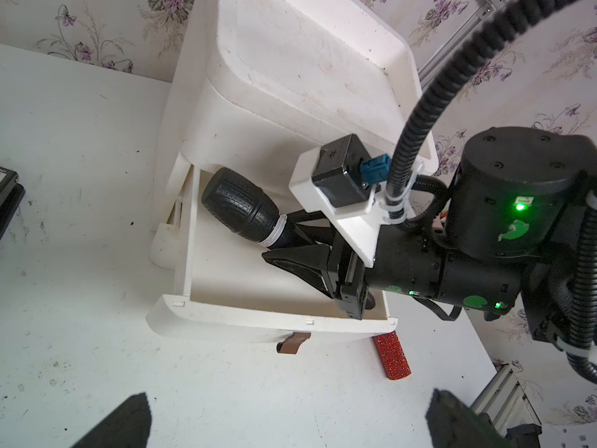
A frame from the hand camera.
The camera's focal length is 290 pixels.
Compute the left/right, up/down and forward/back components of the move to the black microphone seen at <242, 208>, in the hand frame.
Left by 1.6 in, then up by 0.1 in, then forward by 6.5 in.

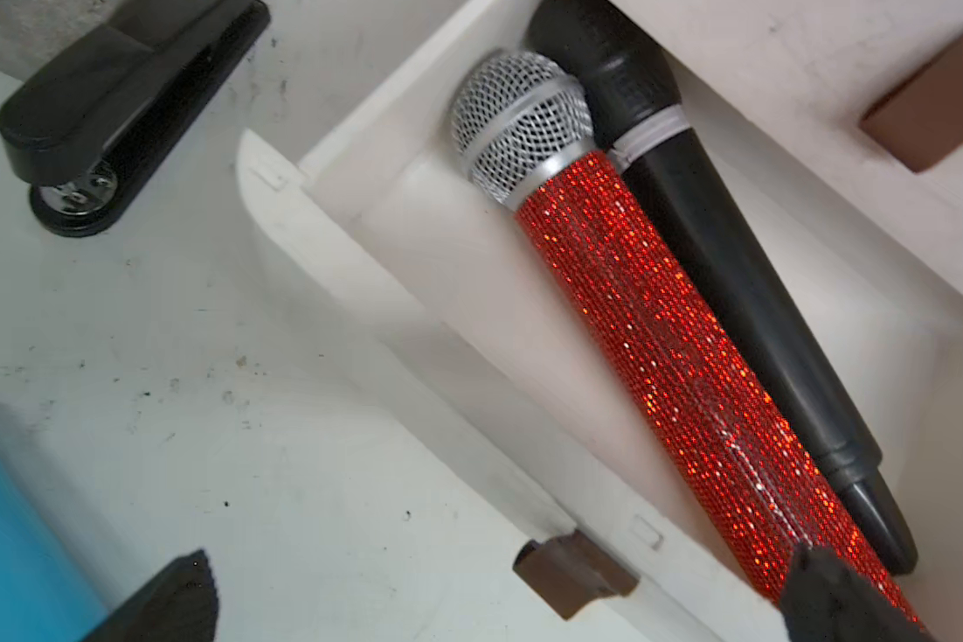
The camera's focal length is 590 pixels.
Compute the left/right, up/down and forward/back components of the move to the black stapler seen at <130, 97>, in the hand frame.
Left by 6.2 in, then up by 1.2 in, then forward by 7.3 in.

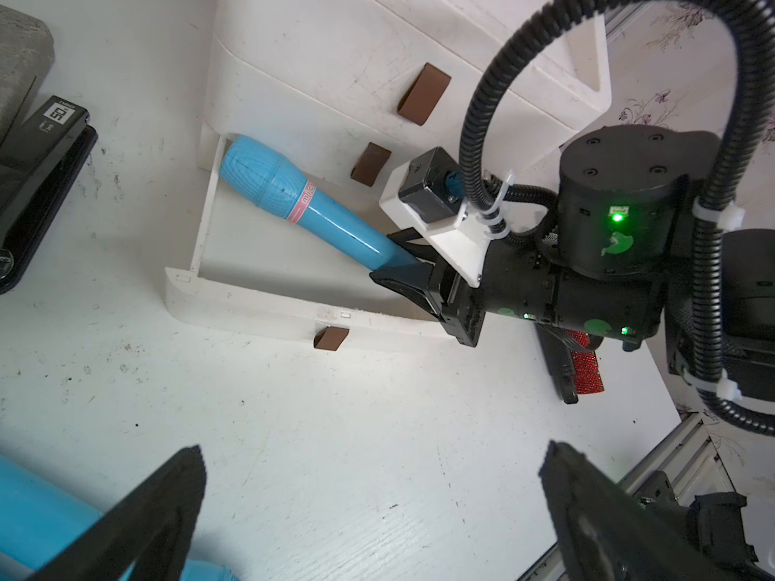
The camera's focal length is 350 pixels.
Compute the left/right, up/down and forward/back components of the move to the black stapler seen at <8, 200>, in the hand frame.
Left by 9.4 in, then up by 0.8 in, then forward by 6.2 in.

